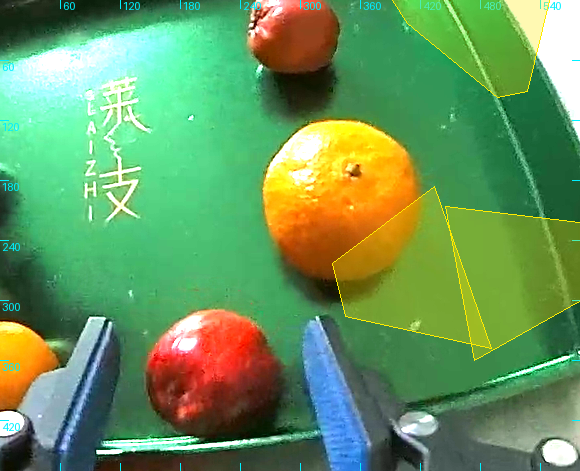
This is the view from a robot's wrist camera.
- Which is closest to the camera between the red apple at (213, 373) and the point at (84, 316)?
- The red apple at (213, 373)
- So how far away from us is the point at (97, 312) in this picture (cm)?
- 14.8cm
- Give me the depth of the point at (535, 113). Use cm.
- 15.0cm
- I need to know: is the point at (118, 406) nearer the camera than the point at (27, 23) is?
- Yes
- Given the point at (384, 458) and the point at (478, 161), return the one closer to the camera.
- The point at (384, 458)
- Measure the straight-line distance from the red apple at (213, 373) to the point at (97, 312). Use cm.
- 5.6cm
